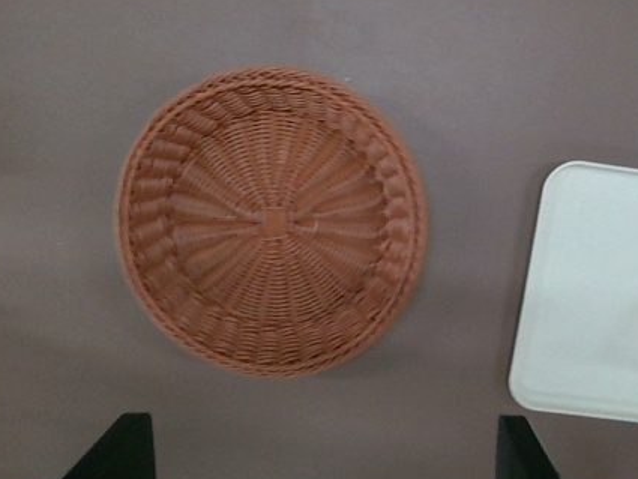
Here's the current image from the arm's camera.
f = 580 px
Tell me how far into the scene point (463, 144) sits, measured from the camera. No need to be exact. Roughly 58 centimetres
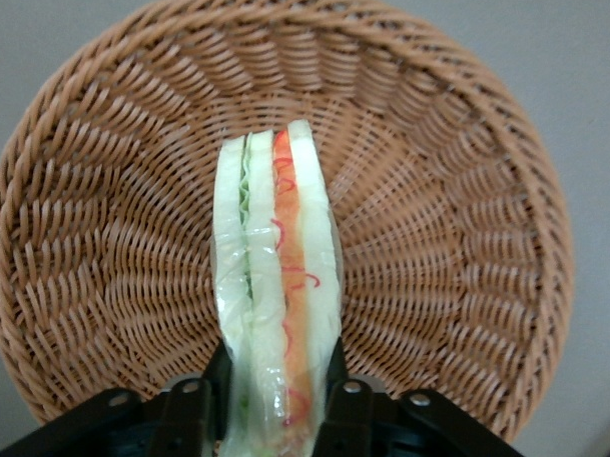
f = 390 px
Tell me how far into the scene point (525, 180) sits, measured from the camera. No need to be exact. Roughly 18 centimetres
